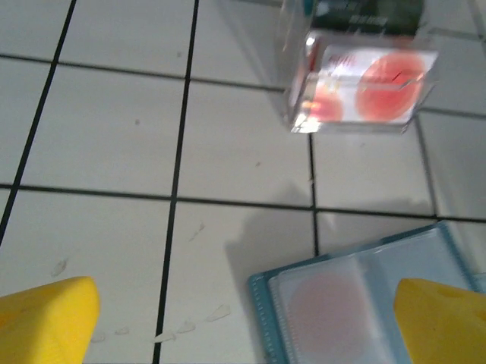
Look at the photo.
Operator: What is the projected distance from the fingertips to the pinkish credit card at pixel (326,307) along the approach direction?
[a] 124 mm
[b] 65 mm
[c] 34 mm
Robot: [b]
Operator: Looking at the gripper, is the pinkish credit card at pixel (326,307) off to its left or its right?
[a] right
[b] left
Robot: [a]
